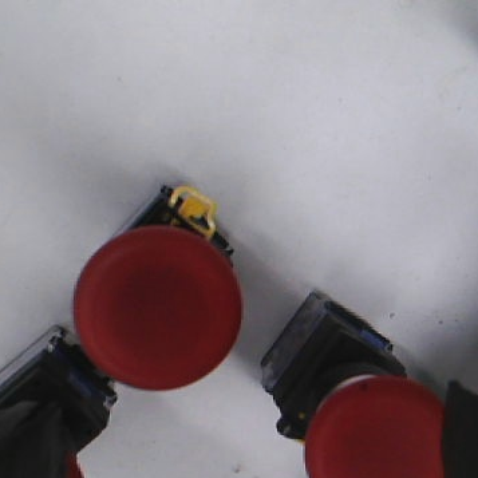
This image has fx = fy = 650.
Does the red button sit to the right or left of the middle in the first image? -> Left.
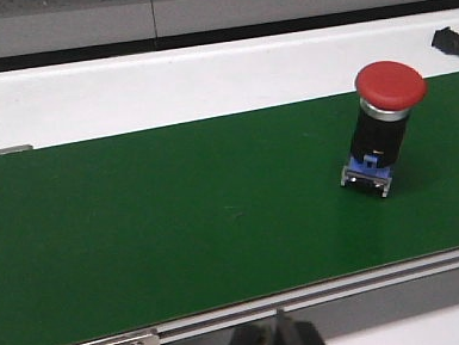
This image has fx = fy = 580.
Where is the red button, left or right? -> Right.
